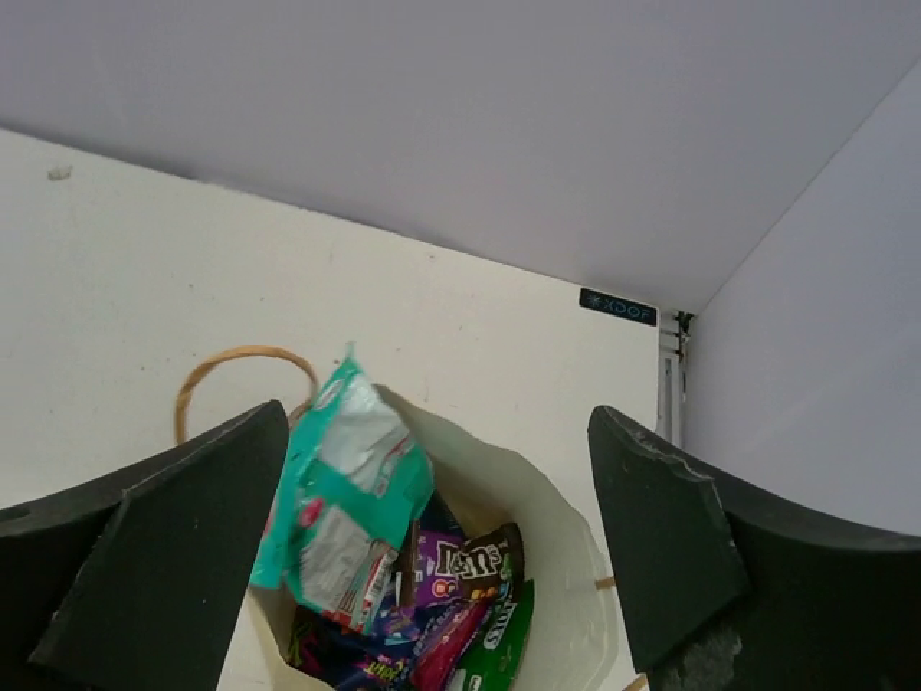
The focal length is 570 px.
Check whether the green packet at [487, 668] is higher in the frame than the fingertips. Nope
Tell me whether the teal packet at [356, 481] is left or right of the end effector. left
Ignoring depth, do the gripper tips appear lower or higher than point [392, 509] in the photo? Higher
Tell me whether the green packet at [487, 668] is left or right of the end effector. right
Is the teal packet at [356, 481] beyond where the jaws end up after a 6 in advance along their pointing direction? Nope
